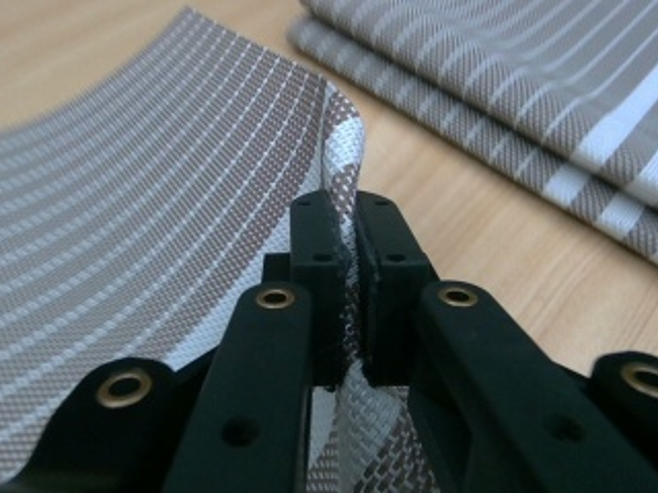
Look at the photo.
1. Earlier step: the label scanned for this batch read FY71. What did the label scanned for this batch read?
FY71
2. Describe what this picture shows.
A black two-fingered gripper pinches the edge of a striped woven cloth, with more folded striped fabric lying on a light wooden surface.
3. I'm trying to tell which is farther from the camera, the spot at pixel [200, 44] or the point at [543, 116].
the spot at pixel [200, 44]
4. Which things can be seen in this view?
Striped woven cloths, black gripper, wooden surface
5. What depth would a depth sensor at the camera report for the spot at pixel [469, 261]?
7.0 in
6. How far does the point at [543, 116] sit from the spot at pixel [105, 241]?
7.2 in
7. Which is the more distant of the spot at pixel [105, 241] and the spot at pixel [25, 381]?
the spot at pixel [105, 241]
